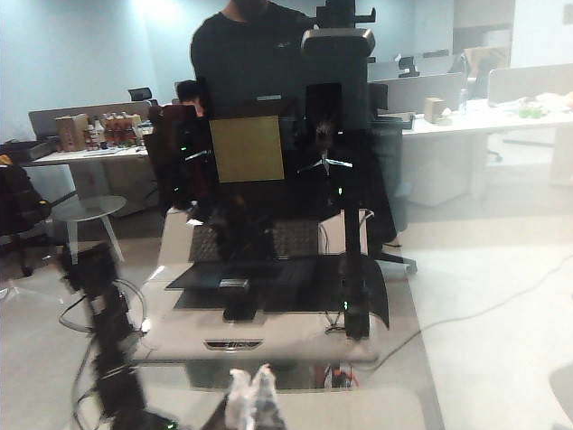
| point (13, 269) distance from point (225, 378) (cm) | 306.5 |
| point (209, 319) distance from point (334, 355) (cm) | 36.1 |
| point (245, 360) distance from point (191, 208) (cm) | 70.8 |
| estimated depth of point (191, 208) (cm) | 151.6 |
| viewer distance to point (13, 269) (cm) | 326.6 |
| point (245, 360) observed depth (cm) | 96.7 |
